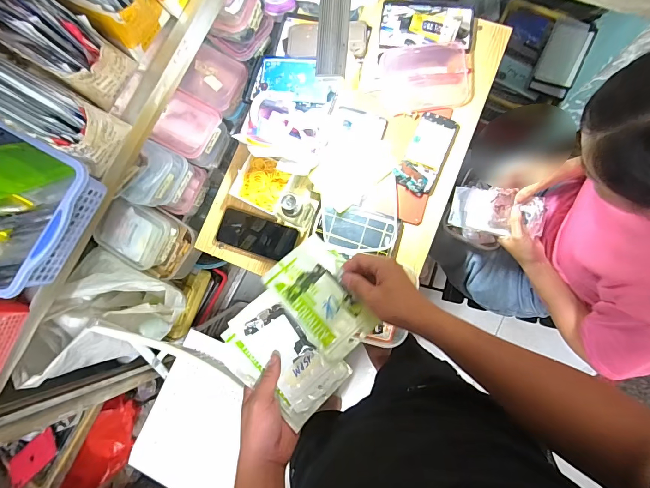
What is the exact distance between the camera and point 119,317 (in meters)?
0.724

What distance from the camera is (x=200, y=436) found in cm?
101.1

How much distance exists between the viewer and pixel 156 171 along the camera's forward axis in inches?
28.84

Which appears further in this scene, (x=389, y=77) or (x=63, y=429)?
(x=63, y=429)

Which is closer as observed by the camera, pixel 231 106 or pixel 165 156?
pixel 165 156

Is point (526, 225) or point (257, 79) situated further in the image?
point (257, 79)

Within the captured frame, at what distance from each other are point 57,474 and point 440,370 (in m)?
0.910

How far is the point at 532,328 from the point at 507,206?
87.5cm

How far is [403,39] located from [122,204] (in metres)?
0.718

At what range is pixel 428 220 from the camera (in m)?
0.676

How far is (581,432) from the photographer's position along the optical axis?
0.328m

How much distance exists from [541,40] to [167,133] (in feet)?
3.220

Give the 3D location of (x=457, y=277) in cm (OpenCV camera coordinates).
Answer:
(32.1, 8.1, 84.2)

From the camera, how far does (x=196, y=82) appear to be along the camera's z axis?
0.859 m

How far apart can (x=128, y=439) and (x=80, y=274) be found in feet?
2.112

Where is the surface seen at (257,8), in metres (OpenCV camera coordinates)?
(-0.144, -0.502, 0.742)

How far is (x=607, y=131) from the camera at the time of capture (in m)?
0.337

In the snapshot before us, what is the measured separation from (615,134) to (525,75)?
29.61 inches

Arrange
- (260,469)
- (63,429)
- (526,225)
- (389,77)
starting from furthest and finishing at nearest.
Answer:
(63,429) > (389,77) > (526,225) > (260,469)

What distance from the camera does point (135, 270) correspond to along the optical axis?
2.578ft

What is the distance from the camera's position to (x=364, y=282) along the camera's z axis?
1.545ft

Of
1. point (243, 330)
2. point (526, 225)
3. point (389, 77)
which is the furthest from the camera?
point (389, 77)

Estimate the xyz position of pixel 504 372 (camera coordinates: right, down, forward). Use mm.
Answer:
(188, 135, 367)
